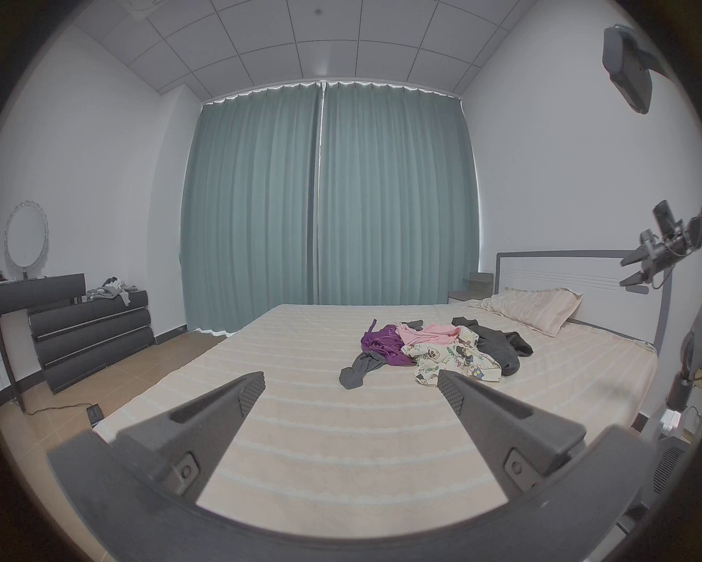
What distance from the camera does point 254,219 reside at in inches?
67.25

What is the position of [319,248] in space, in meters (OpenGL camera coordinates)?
(-0.286, 0.299, -1.716)

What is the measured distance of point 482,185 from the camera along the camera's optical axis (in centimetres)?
162.6

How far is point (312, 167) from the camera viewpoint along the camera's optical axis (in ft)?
5.427

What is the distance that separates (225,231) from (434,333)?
80.31 inches

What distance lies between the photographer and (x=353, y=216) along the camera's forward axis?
5.678 ft

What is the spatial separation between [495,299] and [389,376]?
3.696ft

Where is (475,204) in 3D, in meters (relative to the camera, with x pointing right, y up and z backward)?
(1.362, 0.830, -1.744)

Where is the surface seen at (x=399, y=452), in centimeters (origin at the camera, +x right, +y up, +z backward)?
(8.8, -31.3, -26.5)

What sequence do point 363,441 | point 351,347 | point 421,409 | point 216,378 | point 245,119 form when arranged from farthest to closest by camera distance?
point 245,119, point 351,347, point 216,378, point 421,409, point 363,441

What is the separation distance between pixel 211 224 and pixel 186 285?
760 mm

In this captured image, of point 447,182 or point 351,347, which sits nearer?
point 351,347

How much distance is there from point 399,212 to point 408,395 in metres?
1.650

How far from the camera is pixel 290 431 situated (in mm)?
314

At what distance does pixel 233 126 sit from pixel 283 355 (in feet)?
8.133

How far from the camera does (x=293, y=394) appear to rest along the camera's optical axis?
0.440 meters

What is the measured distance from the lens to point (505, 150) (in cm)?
119.4

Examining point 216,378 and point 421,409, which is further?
point 216,378

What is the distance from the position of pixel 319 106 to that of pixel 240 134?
919 mm

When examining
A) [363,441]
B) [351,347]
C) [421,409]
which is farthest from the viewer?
[351,347]

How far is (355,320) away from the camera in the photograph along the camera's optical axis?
3.650ft

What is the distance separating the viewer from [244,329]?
2.988 feet

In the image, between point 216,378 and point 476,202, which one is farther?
point 476,202
